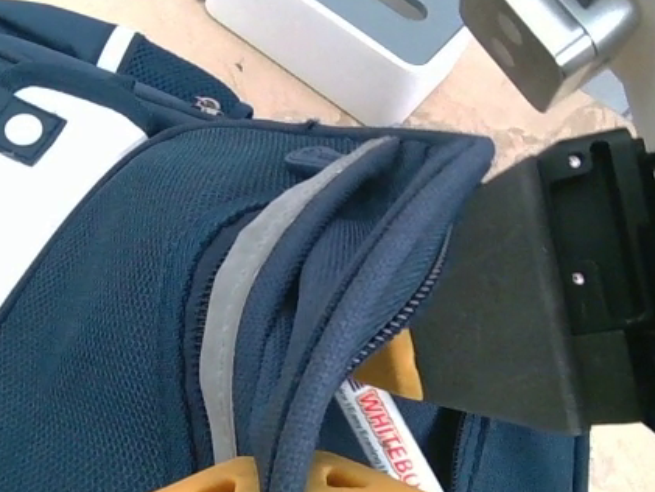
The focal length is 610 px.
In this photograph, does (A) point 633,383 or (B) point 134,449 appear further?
(B) point 134,449

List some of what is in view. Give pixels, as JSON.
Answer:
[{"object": "whiteboard marker", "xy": [391, 438]}]

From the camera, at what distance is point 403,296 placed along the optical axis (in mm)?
96

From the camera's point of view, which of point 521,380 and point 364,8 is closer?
point 521,380

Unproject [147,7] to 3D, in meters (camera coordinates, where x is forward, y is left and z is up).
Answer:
(0.440, 0.134, 0.176)

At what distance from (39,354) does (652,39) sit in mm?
183

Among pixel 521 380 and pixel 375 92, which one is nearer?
pixel 521 380

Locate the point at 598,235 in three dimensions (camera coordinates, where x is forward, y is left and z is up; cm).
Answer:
(13.2, -5.6, 0.2)

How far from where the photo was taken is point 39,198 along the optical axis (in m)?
0.230

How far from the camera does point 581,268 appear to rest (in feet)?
0.429

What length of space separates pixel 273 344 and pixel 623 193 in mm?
78

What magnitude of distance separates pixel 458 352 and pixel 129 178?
0.135 m

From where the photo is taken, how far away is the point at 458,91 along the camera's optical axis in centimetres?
49.8

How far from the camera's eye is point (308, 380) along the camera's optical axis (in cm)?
8.1

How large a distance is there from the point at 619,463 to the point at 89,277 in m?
0.316

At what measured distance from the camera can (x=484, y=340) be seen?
0.132 meters

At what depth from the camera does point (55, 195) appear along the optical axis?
0.761 feet

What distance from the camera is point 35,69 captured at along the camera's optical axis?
251 mm
